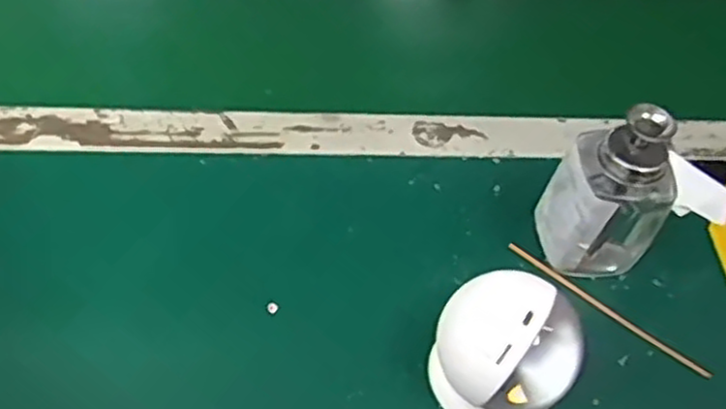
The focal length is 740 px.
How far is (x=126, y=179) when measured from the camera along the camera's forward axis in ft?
1.66

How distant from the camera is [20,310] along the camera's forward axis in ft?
1.59

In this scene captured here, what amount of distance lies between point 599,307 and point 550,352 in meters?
0.10

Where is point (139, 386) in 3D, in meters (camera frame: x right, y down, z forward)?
(-0.151, 0.123, 0.501)

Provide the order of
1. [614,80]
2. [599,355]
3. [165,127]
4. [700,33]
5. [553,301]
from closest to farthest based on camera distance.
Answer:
[553,301], [599,355], [165,127], [700,33], [614,80]

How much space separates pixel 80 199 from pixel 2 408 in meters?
0.14

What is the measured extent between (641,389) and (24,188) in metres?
0.42

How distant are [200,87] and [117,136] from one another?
53.5cm

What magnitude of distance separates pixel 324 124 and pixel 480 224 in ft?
0.46

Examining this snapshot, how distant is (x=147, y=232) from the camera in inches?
19.80

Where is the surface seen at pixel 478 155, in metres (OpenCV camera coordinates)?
(0.086, -0.036, 0.555)

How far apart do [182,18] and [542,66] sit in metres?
0.51

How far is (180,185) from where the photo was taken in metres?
0.50

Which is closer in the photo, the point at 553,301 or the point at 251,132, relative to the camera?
the point at 553,301

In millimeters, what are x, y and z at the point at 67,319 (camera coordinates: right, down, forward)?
(-197, 76, 494)

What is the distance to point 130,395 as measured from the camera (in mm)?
499

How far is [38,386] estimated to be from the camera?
48.3cm

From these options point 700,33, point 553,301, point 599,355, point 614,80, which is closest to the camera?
point 553,301

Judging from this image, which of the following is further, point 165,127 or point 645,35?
point 645,35

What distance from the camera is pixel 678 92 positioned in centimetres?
109.0

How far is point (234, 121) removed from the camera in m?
0.56

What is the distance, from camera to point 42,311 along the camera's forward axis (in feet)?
1.61

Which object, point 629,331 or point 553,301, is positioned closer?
point 553,301
